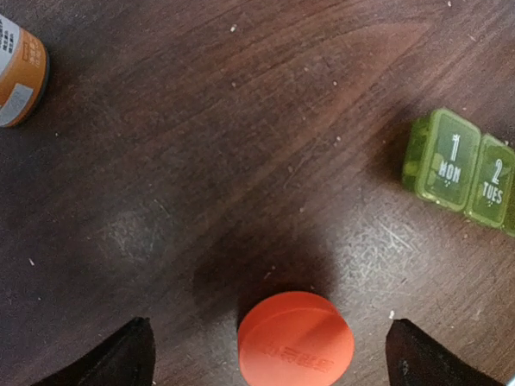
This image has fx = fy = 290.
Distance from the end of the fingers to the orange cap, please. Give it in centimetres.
Something like 1.2 centimetres.
